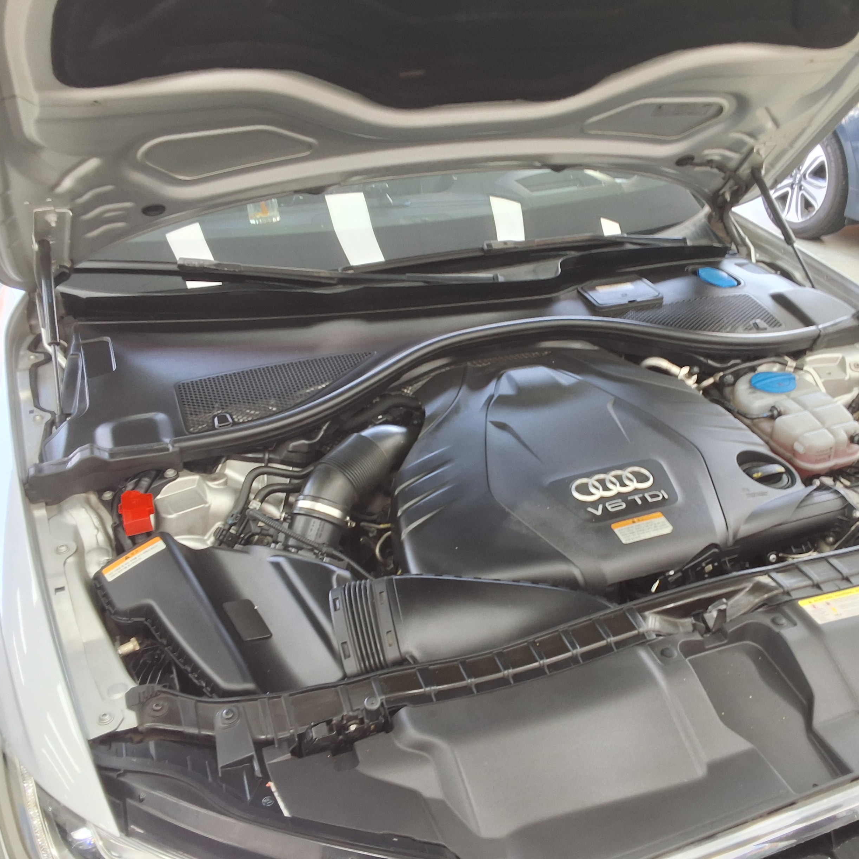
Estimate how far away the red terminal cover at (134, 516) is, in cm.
123.4
